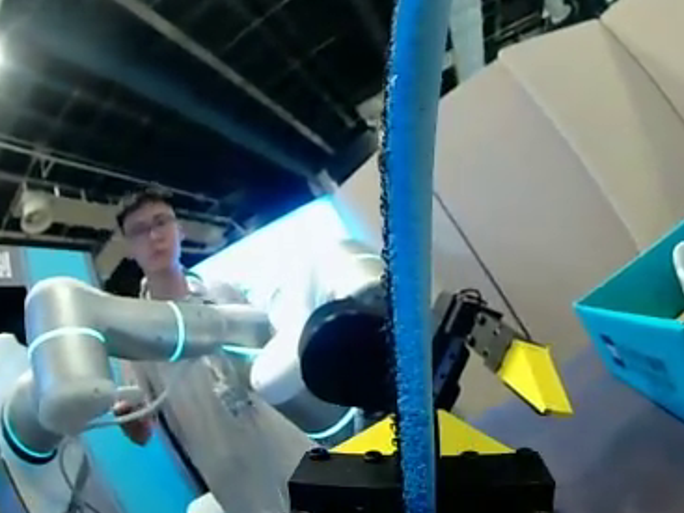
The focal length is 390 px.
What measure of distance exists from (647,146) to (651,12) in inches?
32.97

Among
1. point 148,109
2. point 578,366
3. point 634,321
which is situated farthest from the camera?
point 148,109

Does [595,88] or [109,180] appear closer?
[595,88]

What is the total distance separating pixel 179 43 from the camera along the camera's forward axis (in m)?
3.618

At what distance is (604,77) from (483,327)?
2.038 meters

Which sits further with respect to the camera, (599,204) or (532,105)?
(532,105)

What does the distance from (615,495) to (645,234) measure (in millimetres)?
1589

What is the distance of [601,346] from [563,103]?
149.6 cm

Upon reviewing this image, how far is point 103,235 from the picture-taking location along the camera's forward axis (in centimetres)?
515.7

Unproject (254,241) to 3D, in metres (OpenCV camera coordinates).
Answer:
(-0.450, -0.076, 1.977)

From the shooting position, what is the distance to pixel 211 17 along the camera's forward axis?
356.2 centimetres

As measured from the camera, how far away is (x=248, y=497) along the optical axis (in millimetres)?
840

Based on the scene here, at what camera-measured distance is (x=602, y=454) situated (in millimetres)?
342

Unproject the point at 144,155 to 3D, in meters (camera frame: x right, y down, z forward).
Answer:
(-2.765, -1.353, 4.796)

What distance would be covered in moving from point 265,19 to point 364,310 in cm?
466.8

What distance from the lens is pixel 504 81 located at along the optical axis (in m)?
1.655

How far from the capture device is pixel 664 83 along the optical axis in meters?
1.416

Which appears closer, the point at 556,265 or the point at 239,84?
the point at 556,265

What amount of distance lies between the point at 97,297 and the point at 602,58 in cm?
227.3

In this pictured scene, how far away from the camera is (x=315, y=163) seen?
6.485m

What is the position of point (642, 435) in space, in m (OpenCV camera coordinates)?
(0.328, 0.206, 0.313)

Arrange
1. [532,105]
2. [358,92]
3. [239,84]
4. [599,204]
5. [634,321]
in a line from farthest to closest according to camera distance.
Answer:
[358,92], [239,84], [532,105], [599,204], [634,321]

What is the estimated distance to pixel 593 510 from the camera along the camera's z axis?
10.49 inches
